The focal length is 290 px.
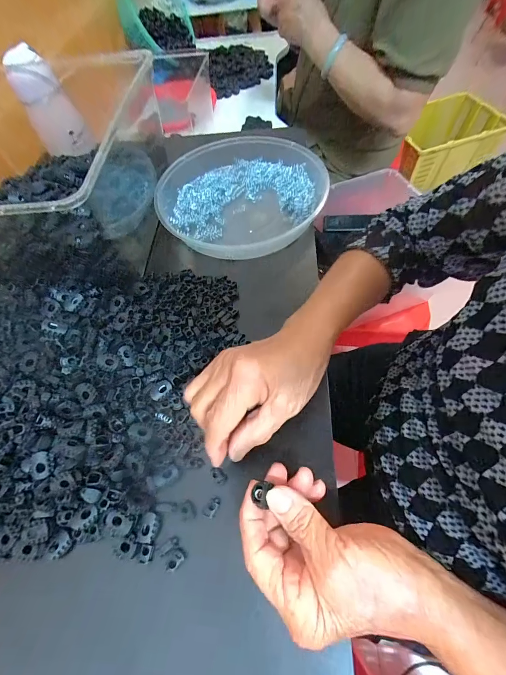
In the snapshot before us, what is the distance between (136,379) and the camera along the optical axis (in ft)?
0.96

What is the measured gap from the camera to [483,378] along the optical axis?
22.3 centimetres

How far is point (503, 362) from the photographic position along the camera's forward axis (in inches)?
8.32

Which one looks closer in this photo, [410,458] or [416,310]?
[410,458]

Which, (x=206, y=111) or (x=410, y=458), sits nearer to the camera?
(x=410, y=458)

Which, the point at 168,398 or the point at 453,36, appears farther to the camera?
the point at 453,36

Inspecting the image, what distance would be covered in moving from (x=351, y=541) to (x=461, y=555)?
0.15 m

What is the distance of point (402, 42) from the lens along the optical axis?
0.57 metres

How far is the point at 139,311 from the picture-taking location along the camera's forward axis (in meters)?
0.34

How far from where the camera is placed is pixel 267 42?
39.46 inches

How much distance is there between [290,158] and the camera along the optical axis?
1.445 ft

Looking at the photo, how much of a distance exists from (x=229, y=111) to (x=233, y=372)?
944mm

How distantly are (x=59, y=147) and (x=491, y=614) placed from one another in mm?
731

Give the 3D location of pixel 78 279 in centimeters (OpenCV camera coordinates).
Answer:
(-20.2, -6.7, 33.7)

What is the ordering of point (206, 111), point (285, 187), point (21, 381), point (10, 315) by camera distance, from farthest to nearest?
point (206, 111)
point (285, 187)
point (10, 315)
point (21, 381)

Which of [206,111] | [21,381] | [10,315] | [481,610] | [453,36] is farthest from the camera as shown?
[206,111]

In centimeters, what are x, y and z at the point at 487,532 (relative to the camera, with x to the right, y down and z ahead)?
(17.7, 14.6, 22.0)

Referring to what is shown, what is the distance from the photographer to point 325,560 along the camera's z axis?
6.65 inches

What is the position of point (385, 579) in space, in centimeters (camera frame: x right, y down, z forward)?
(7.3, 13.4, 16.2)

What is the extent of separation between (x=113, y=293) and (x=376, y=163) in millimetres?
828

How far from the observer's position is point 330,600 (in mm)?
160

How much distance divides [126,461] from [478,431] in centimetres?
28.7

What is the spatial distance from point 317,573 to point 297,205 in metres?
0.40
